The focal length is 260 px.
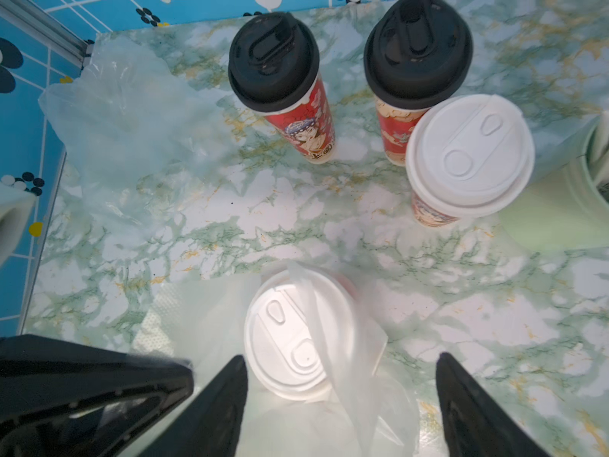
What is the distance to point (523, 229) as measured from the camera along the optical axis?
277 mm

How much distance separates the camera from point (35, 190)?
1.776 feet

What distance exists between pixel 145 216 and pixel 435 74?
1.551 ft

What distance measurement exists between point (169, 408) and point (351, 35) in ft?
1.627

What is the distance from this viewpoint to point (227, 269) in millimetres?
409

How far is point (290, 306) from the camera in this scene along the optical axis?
0.198 m

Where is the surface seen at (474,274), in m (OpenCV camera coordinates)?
(0.222, 0.055, 0.309)

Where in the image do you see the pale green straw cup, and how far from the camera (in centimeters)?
[571,213], 19.3 centimeters

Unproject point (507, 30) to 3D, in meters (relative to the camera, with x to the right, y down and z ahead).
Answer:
(0.304, -0.276, 0.341)

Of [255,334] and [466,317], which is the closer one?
[255,334]

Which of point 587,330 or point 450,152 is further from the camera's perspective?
point 587,330

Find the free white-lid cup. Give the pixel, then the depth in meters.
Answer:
(469, 154), 0.173 meters

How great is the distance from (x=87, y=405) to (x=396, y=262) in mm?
309

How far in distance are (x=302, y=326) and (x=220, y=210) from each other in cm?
28.3

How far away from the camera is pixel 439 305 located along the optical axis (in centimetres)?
31.5

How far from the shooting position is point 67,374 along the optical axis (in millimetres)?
128

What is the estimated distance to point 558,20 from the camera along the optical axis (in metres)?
0.323

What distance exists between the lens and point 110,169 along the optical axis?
1.664ft

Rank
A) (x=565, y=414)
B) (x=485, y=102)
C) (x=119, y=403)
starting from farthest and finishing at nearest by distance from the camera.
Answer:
1. (x=565, y=414)
2. (x=485, y=102)
3. (x=119, y=403)
